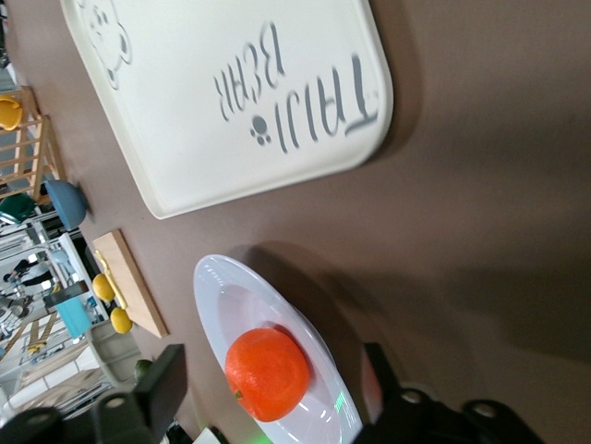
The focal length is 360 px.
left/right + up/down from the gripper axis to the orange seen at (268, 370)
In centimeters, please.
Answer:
left: 1.1 cm, down: 6.9 cm
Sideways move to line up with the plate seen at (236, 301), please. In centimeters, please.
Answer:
left: 4.4 cm
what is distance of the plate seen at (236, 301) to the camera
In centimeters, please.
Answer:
~33.4 cm
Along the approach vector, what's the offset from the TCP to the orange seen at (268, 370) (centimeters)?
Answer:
~10.9 cm
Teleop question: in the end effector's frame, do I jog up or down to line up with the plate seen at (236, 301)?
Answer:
down
